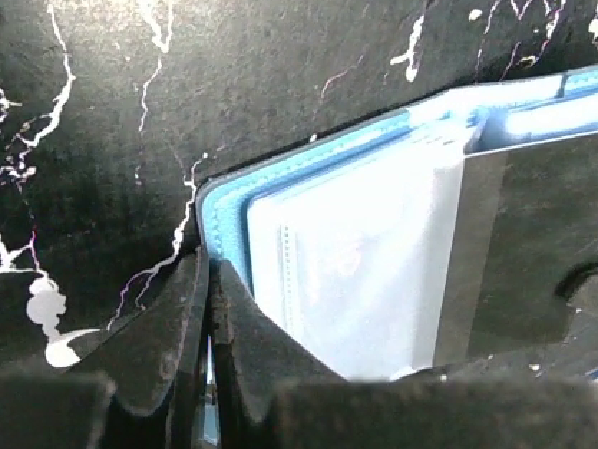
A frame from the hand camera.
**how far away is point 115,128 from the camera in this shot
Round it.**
12 cm

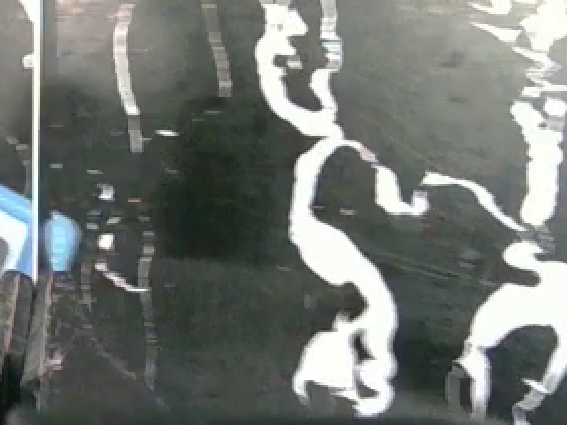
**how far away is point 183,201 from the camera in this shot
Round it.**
23 cm

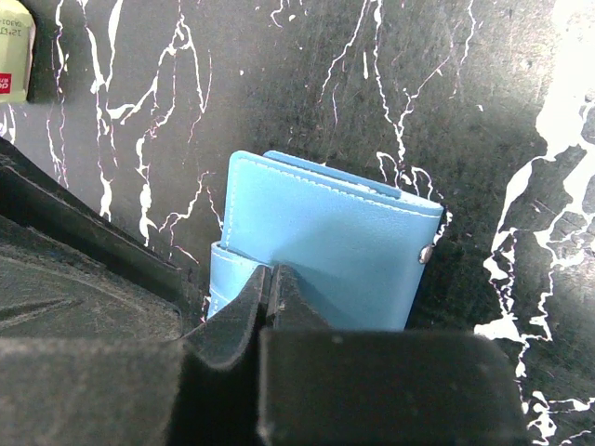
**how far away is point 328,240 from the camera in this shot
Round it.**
14 cm

